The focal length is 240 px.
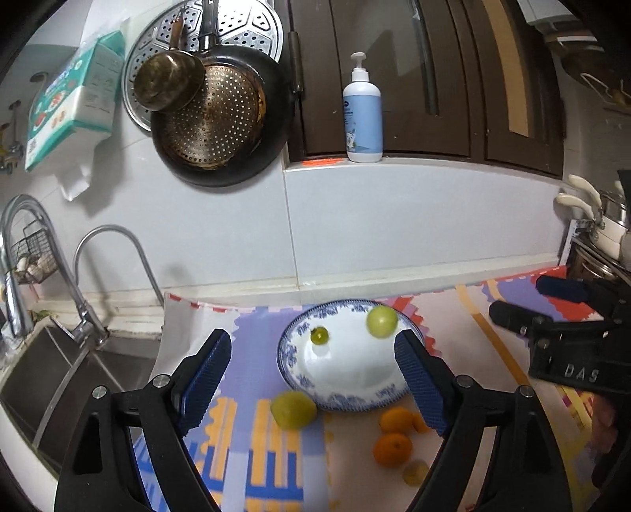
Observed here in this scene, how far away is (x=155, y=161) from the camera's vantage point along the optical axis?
0.314 meters

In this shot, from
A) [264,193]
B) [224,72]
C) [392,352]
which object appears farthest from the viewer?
[264,193]

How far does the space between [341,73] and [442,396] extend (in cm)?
45.6

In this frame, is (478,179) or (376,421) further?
(478,179)

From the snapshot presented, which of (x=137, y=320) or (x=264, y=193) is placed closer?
(x=264, y=193)

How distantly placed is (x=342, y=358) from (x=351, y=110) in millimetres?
367

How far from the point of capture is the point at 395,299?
1.388 feet

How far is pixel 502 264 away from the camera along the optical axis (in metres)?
0.416

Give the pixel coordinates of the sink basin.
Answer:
[59,378]

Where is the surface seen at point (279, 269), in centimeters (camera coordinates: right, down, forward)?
(-5.7, 0.3, 42.1)

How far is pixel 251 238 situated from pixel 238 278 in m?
0.086

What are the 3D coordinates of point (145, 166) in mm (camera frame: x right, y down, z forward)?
(-286, -174, 316)

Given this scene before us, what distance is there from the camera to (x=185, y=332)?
1.209 feet

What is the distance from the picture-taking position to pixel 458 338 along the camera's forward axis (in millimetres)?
327

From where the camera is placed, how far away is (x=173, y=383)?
0.068m

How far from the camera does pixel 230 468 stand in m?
0.190

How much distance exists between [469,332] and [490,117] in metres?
0.437

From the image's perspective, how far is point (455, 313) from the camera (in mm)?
378
